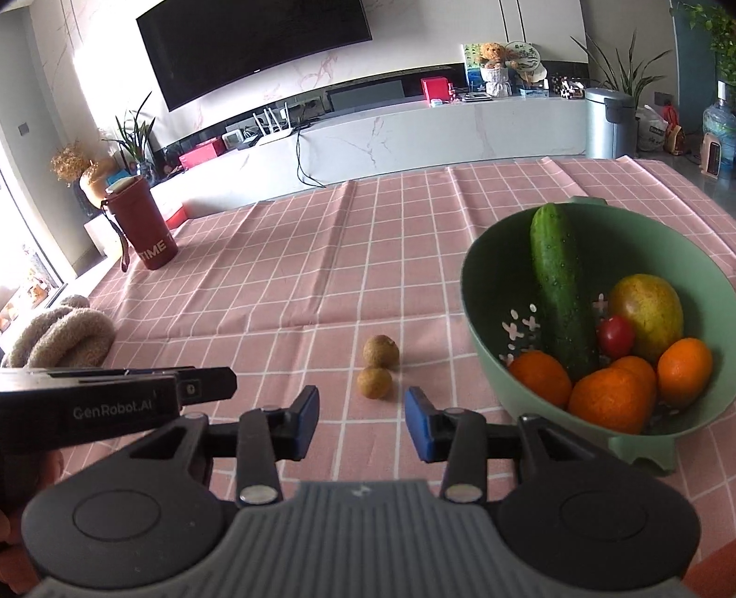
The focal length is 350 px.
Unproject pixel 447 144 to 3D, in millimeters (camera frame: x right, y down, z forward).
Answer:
(390, -757, 1559)

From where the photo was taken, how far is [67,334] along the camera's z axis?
319 millimetres

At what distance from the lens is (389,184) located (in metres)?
0.53

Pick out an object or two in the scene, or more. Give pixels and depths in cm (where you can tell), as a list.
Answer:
- green bowl [484, 323]
- small tomato [617, 335]: 17.3 cm
- mango [647, 314]: 17.0 cm
- cucumber [556, 282]: 19.9 cm
- brown fuzzy cloth [60, 333]

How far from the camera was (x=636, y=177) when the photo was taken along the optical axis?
414 mm

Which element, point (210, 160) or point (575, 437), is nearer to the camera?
point (575, 437)

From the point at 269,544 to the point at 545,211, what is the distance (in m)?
0.25

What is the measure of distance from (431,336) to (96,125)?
8.591 ft

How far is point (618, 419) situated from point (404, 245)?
0.30m

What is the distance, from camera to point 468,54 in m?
1.42

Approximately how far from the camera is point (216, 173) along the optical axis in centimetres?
170.5

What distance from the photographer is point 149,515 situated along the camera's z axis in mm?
42

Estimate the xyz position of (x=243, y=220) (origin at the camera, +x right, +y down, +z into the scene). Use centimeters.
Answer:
(-21.1, -13.5, 55.9)

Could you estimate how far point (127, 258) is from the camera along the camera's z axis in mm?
493

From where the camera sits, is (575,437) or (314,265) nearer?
(575,437)

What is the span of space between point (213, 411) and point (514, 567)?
280mm

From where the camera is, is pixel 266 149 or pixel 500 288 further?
pixel 266 149

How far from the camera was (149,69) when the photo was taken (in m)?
1.43
